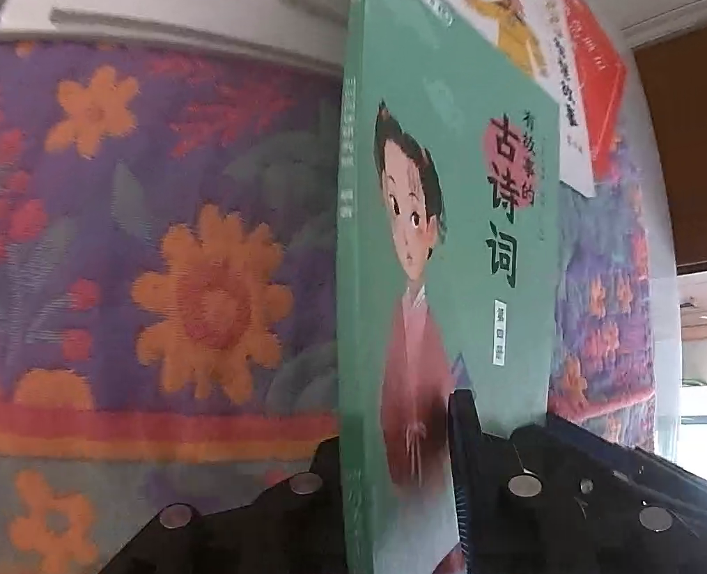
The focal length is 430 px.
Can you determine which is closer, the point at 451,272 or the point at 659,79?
the point at 451,272

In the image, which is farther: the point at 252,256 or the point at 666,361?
the point at 666,361

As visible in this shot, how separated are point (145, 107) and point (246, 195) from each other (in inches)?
1.71

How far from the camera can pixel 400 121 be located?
0.413 ft

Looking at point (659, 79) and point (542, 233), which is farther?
point (659, 79)

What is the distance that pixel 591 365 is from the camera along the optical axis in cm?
22.4

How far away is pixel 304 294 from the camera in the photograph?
0.133 meters

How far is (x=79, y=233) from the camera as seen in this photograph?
98 mm

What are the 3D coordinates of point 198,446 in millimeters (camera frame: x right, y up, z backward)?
(-44, -43, -109)

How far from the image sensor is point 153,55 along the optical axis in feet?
0.371

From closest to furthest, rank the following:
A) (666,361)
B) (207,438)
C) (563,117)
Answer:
(207,438) < (563,117) < (666,361)

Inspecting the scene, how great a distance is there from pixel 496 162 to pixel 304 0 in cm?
10.5

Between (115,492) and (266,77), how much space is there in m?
0.137

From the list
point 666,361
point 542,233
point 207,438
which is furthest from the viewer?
point 666,361

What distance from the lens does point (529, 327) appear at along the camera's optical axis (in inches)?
7.08

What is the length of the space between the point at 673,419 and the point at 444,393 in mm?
379

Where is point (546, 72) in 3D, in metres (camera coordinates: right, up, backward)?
(0.118, 0.138, -0.227)

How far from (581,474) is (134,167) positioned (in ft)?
0.583

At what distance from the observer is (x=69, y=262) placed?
9.6 centimetres

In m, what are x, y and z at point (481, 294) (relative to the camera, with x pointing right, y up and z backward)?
(0.047, -0.003, -0.154)

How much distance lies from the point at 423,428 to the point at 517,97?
0.559 feet

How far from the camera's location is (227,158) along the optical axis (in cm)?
12.5

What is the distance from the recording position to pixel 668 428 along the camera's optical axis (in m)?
0.325
